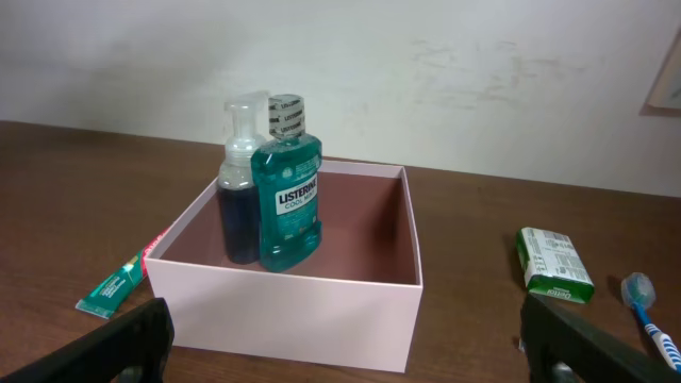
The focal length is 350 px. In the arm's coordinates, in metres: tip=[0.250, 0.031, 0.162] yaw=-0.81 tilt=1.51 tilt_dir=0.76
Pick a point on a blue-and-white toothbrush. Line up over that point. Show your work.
Blue-and-white toothbrush: pixel (636, 285)
Where the gripper would land: below the picture
Offset right in the picture ≈ 0.299 m
Offset up in the picture ≈ 0.189 m
Picture right, in the arm's axes = (cos(yaw), sin(yaw)) = (cos(-0.81), sin(-0.81)) = (0.689, -0.724)
Picture up, in the arm's axes = (-sin(yaw), cos(yaw)) = (0.724, 0.689)
Move = offset right × picture right + offset up × picture up = 0.299 × (0.689, -0.724) + 0.189 × (0.724, 0.689) = (0.343, -0.086) m
Goal = tip + move = (0.250, 0.031) + (0.343, -0.086) = (0.593, -0.055) m
Length of the move = √(0.343² + (-0.086)²) = 0.354 m
Already lined up (within 0.02 m)? 0.354 ≥ 0.02, so no
